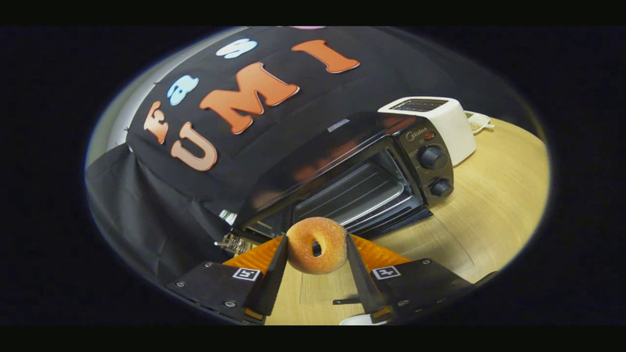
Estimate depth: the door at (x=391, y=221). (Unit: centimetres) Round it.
23 cm

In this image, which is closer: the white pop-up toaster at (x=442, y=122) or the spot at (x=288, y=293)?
The white pop-up toaster at (x=442, y=122)

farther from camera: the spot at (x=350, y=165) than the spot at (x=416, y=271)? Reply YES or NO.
YES

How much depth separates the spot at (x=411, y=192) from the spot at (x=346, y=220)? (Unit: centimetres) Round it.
5 cm

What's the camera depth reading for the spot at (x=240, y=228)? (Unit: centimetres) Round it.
25 cm

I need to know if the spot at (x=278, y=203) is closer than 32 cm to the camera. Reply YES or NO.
YES

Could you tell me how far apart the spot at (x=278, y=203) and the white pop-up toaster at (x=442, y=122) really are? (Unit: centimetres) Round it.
30 cm

